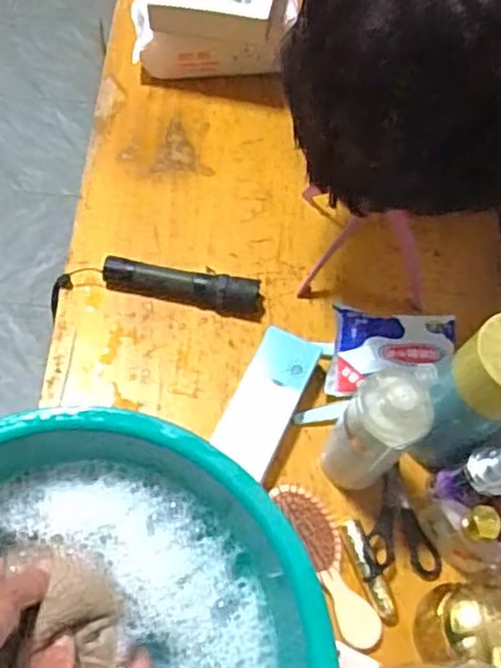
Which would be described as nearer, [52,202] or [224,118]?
[224,118]

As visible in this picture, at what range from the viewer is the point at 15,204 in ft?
5.643

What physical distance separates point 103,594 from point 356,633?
20.4cm

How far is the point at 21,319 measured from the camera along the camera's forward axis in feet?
5.177

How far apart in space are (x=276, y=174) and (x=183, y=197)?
106mm

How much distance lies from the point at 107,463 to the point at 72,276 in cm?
22.5

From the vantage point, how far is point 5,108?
188.1 centimetres

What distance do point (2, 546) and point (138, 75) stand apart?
1.871ft

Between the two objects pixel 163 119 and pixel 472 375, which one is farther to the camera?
pixel 163 119

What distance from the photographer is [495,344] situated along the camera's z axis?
485 mm

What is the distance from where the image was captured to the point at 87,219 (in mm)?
736

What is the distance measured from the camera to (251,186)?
0.768 m

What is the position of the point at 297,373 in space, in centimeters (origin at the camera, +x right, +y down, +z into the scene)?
(4.1, 3.4, 64.0)

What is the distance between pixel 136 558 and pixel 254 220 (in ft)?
1.229

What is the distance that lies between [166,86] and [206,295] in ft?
1.017

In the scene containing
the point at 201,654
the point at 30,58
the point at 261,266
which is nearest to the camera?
the point at 201,654

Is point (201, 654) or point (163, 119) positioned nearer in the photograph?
point (201, 654)

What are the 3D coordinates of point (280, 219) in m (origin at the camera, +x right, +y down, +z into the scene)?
(0.032, -0.124, 0.756)

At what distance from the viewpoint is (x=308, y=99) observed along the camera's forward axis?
18.87 inches

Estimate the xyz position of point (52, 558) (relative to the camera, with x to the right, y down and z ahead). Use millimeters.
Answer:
(-145, 163, 514)

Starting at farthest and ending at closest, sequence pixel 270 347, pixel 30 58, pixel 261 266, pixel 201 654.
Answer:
pixel 30 58 > pixel 261 266 > pixel 270 347 > pixel 201 654

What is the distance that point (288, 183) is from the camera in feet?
2.525

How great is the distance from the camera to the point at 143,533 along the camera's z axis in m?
0.539
